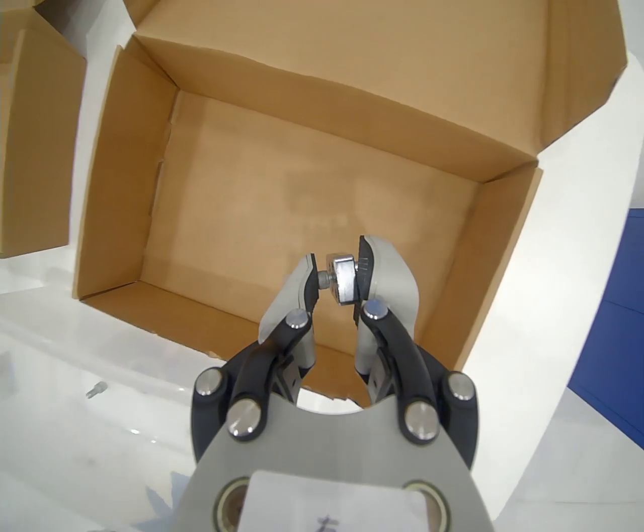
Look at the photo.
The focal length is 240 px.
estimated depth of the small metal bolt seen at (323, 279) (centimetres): 12.5
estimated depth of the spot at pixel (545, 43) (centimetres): 16.4
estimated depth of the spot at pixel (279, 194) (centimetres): 22.7
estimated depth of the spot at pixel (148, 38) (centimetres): 15.6
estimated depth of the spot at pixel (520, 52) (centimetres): 16.1
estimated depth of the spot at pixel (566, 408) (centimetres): 100.2
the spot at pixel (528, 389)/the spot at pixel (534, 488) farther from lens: spot at pixel (534, 488)
